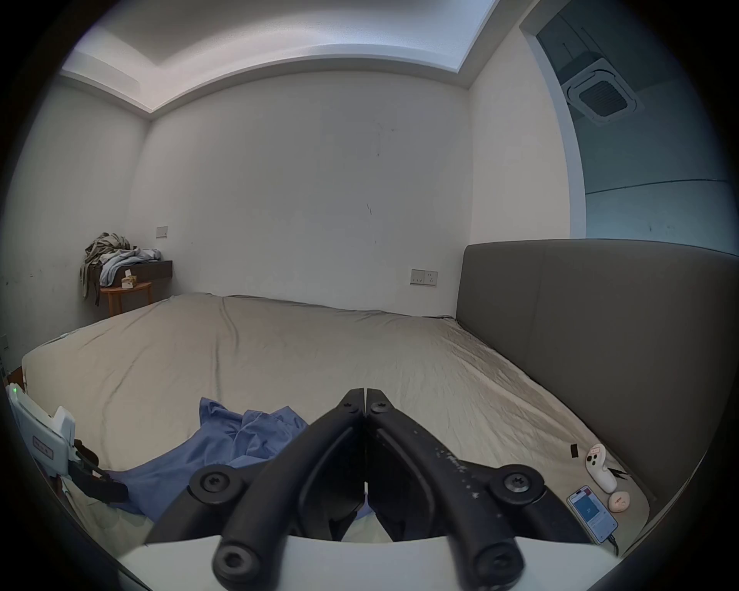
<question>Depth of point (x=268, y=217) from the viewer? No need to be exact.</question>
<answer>roughly 1.30 m</answer>
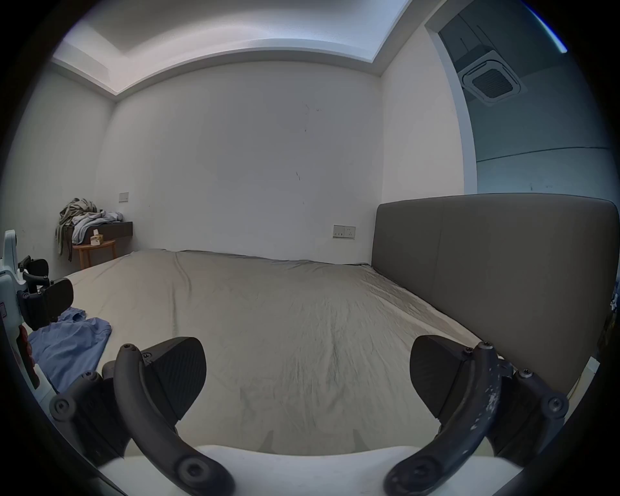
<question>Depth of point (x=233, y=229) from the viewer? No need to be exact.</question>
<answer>roughly 1.34 m</answer>
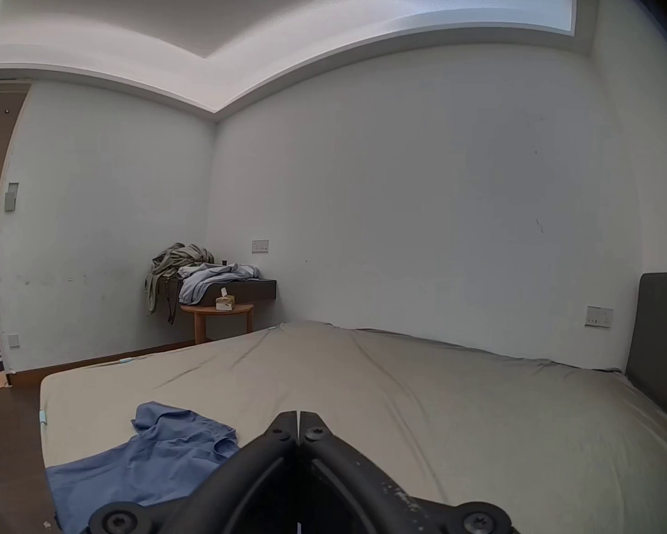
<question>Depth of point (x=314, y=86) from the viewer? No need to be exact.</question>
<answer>roughly 1.71 m</answer>
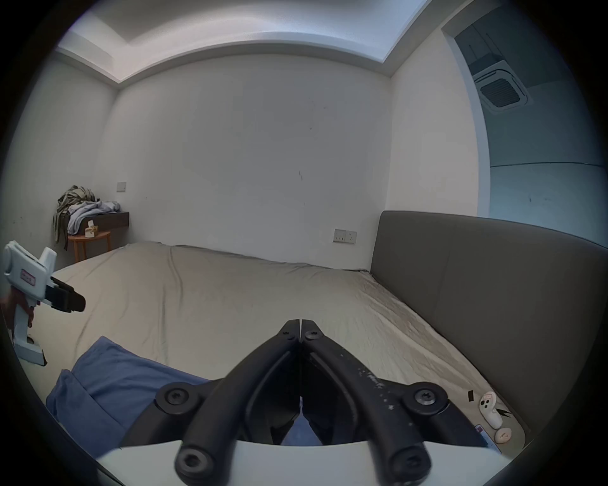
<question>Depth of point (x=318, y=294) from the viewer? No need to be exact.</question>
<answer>roughly 0.89 m</answer>
